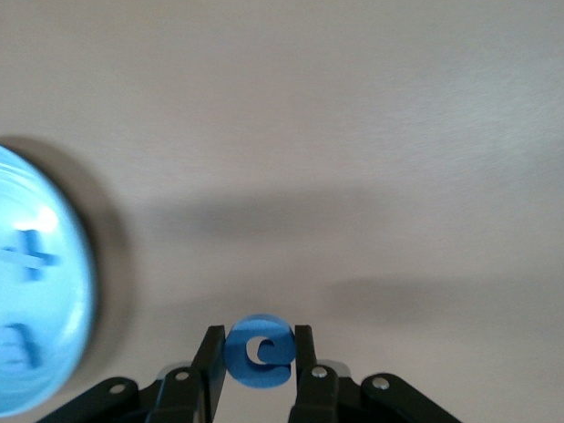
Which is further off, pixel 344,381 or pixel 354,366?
I'd go with pixel 354,366.

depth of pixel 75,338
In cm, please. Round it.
About 24 centimetres from the camera.

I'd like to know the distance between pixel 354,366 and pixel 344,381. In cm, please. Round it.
Estimated: 11 centimetres.

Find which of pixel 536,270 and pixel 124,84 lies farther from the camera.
Pixel 124,84, I'd say.

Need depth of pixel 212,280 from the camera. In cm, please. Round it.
Pixel 212,280 sits about 23 centimetres away.

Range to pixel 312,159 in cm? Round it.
I'd say 21 centimetres.

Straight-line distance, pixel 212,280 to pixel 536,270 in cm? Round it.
They're about 19 centimetres apart.

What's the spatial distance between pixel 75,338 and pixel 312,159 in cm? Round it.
I get 20 centimetres.

